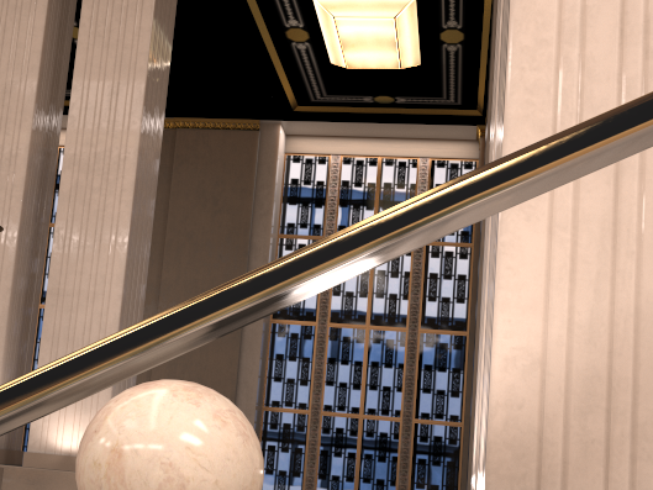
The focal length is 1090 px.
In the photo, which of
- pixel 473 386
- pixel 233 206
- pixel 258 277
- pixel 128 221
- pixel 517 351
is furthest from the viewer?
pixel 233 206

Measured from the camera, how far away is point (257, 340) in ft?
52.5

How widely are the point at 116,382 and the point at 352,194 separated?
49.1ft

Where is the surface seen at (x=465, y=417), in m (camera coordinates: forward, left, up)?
(15.35, -1.94, -2.42)

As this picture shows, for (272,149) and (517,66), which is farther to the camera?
(272,149)

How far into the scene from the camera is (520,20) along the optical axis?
8.64 feet

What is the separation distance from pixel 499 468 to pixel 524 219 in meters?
0.57

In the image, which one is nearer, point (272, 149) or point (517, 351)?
point (517, 351)

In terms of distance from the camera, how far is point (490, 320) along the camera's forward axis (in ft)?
8.84

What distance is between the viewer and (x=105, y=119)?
31.8ft

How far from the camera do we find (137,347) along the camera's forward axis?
1882 millimetres

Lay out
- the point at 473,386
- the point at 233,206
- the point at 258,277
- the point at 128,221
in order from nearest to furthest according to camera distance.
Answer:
the point at 258,277
the point at 473,386
the point at 128,221
the point at 233,206

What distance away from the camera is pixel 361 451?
632 inches

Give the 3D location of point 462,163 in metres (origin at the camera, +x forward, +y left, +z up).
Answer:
(16.83, -2.05, 1.23)

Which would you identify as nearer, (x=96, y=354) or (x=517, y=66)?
(x=96, y=354)

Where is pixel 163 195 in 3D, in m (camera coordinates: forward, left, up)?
(16.61, 2.51, 0.76)

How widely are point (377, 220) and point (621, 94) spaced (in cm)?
95

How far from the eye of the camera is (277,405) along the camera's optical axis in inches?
644

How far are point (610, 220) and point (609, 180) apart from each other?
92 mm

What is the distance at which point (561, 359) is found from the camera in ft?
8.05

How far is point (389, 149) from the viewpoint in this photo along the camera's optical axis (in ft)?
55.7

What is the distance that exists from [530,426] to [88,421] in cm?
721

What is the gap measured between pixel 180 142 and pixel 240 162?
39.6 inches
